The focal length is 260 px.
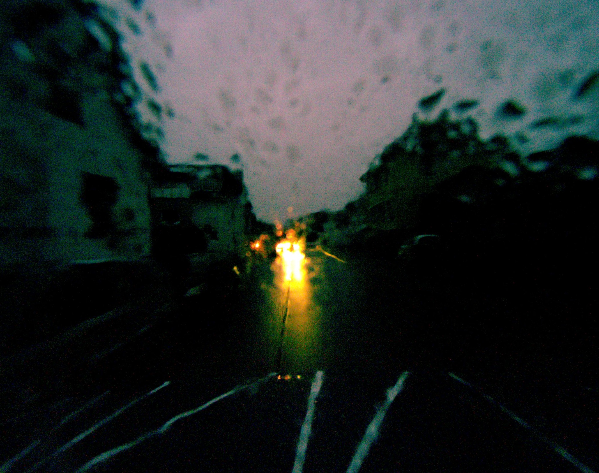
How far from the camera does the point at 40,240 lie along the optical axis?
5.77 metres

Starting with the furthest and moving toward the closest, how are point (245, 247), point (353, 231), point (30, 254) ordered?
point (353, 231) > point (245, 247) > point (30, 254)

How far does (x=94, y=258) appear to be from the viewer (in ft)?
23.8

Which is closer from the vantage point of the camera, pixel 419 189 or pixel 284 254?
pixel 419 189

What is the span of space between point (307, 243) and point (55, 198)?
5349 cm

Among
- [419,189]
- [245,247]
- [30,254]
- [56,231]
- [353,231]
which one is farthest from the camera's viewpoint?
[353,231]

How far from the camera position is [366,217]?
27297mm

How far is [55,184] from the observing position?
6.25 m

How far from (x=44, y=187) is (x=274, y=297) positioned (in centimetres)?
588

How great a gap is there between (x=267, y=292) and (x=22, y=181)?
635cm

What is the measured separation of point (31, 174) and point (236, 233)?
69.7 ft

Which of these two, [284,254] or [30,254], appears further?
[284,254]

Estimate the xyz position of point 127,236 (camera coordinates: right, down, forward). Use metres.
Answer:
(-5.40, 0.01, 8.68)

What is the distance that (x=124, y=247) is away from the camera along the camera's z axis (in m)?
8.51

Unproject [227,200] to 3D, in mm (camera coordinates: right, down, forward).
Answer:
(-7015, -3620, 26547)

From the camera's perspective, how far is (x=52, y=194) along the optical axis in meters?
6.16

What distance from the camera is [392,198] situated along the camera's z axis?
18.1 metres

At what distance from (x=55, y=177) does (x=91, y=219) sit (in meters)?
1.54

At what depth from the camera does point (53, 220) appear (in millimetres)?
6121

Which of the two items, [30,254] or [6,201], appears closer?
[6,201]

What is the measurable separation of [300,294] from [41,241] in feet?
20.1

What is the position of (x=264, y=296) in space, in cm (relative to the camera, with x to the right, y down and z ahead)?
(-108, 195, 840)

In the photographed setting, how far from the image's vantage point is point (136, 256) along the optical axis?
9087 millimetres
